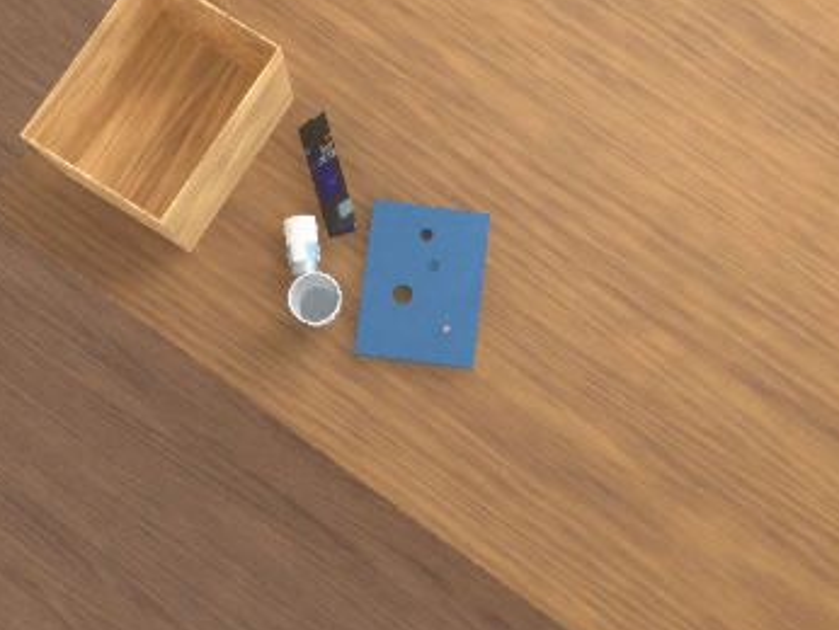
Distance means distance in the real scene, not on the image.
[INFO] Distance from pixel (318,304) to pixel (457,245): 159 mm
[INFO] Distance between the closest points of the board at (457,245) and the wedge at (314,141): 13 mm
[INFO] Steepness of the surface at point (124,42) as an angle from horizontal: 90 degrees
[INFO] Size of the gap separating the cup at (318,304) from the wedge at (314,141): 53 mm
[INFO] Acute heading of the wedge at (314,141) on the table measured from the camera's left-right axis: 74 degrees
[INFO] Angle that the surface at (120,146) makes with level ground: 0 degrees
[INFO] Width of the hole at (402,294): 21 mm
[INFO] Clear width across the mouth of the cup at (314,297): 49 mm
